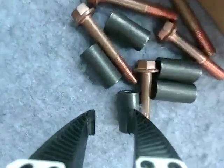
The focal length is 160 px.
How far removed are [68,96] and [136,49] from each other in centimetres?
7.0

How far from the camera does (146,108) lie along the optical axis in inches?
5.31

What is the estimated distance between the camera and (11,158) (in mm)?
142

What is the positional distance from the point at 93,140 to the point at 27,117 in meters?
0.061

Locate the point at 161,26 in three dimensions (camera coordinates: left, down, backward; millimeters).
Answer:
(-40, -49, -135)

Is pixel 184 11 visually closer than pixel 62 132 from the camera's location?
No

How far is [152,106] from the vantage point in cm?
14.5

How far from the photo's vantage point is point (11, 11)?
12.5 centimetres

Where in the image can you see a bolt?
(145, 82)

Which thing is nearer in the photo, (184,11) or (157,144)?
(157,144)

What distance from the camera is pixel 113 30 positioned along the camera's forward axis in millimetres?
120

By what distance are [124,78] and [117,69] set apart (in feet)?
0.043

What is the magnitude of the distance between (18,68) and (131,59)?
0.311ft

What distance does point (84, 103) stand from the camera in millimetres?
140

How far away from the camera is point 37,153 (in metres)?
0.080

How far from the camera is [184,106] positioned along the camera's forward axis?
0.147 metres

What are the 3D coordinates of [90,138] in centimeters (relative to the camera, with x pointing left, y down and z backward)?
(2.2, 5.0, -14.5)

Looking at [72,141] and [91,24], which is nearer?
[72,141]
